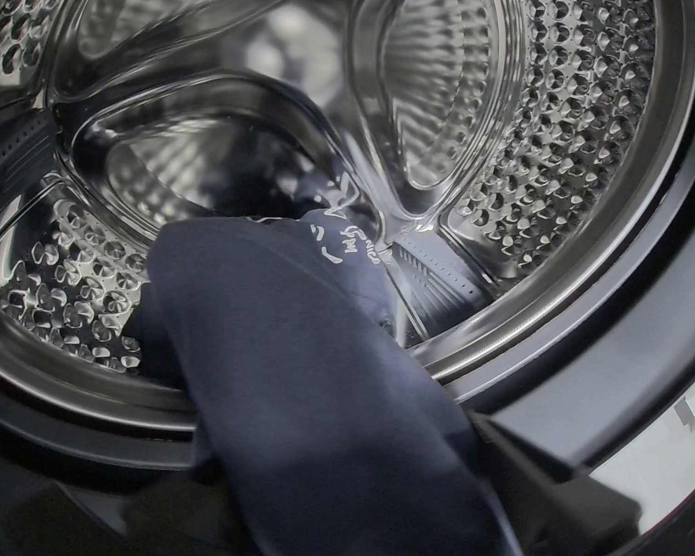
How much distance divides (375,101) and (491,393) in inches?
10.36

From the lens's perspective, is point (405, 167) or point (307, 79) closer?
point (307, 79)

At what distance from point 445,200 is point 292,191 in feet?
0.680

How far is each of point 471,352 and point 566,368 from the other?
0.053 meters

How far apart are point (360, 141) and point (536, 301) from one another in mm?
226

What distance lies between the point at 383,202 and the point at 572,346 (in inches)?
10.41

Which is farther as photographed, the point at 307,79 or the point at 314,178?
the point at 314,178

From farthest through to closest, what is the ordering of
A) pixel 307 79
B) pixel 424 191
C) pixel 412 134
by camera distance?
pixel 424 191, pixel 412 134, pixel 307 79

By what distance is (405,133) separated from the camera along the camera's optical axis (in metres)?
0.245

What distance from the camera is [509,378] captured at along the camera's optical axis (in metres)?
0.096

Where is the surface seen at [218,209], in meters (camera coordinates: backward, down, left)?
(-0.279, -0.085, 0.161)

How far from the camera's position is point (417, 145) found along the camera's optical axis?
0.858 ft

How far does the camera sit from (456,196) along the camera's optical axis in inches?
12.04

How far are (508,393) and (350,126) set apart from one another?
26.4 cm

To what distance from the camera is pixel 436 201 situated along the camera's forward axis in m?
0.316

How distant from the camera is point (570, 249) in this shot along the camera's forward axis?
10.7cm

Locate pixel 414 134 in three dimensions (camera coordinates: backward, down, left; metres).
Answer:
(-0.250, -0.169, -0.074)

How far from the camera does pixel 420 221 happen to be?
1.053ft

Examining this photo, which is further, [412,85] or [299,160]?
[299,160]

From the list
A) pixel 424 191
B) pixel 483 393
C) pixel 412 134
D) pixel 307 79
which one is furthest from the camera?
pixel 424 191

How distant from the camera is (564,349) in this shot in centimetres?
8.8

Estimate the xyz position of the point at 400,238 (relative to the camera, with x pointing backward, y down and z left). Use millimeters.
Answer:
(-306, -52, -69)

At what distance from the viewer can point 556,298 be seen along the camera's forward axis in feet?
0.330
